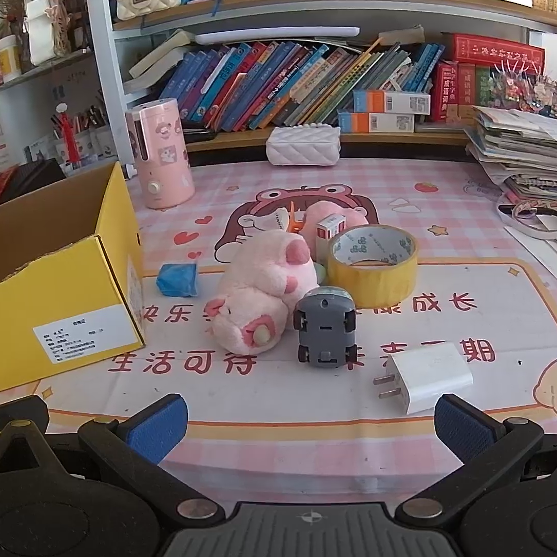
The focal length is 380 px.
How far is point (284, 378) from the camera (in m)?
0.286
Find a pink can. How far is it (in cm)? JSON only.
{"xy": [161, 153], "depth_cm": 49.0}
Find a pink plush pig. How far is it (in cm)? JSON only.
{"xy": [262, 294], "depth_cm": 28.3}
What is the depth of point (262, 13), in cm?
58.4
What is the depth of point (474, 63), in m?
0.616
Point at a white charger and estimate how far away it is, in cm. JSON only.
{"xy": [426, 376], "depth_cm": 24.6}
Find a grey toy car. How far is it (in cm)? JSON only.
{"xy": [324, 332], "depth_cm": 26.5}
